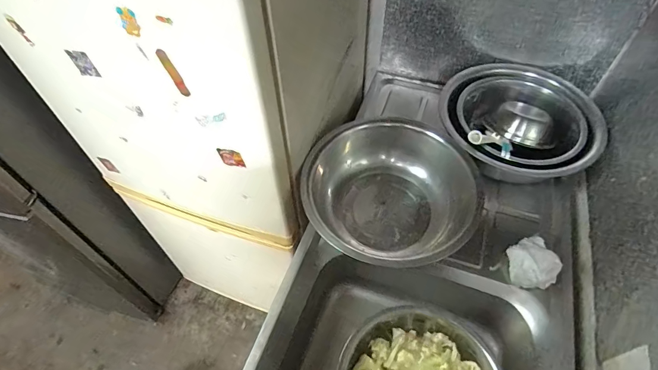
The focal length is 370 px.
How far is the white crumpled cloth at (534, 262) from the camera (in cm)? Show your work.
Opposite edges: (508, 264), (562, 264)
True size ≈ 9.9 cm
Size in pixels = 562 - 508 = 54 px
Distance from the camera = focal length · true size / size in pixels = 370 · 9.9 / 54 = 67.8 cm
